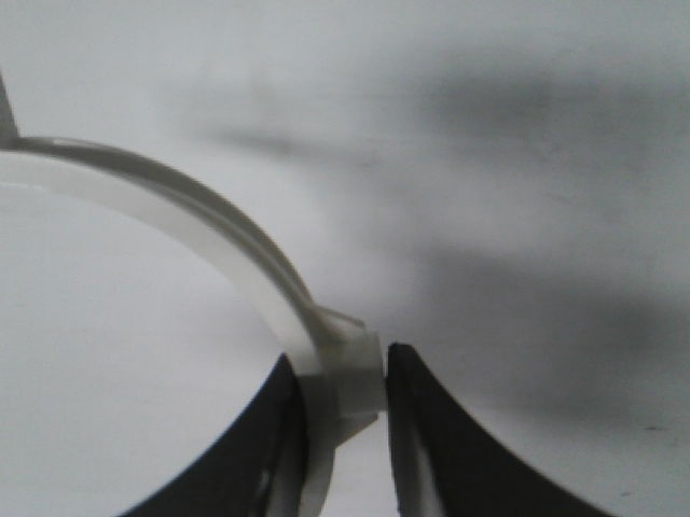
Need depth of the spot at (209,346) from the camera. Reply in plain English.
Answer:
Measured from the camera, the spot at (209,346) is 20.2 centimeters away.
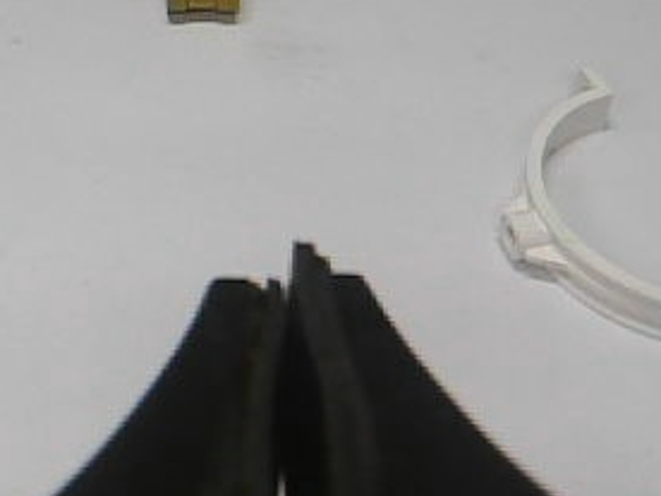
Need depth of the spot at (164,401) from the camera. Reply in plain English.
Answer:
Measured from the camera, the spot at (164,401) is 9.6 centimeters away.
